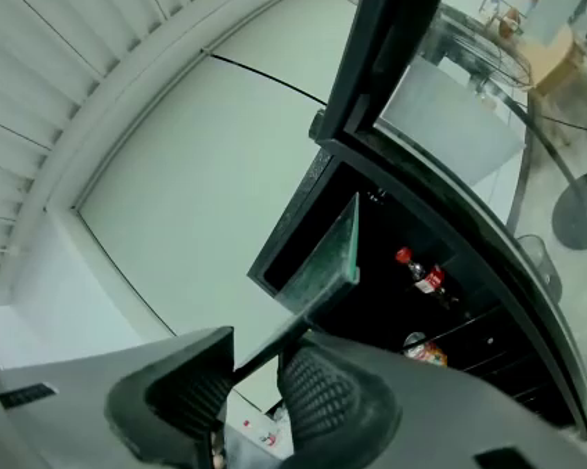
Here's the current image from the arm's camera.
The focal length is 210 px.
Prompt: In terms of distance from the camera, does pixel (123, 168) exceed pixel (316, 186)?
Response: Yes.

Prompt: Which has the lower depth value, pixel (93, 303) or pixel (231, 109)?
Response: Pixel (93, 303).

Prompt: In this image, which is closer: pixel (342, 86) or pixel (110, 76)?
Response: Pixel (342, 86).

Prompt: Camera distance of pixel (83, 170)? A rough figure will do.
Response: 1109mm.

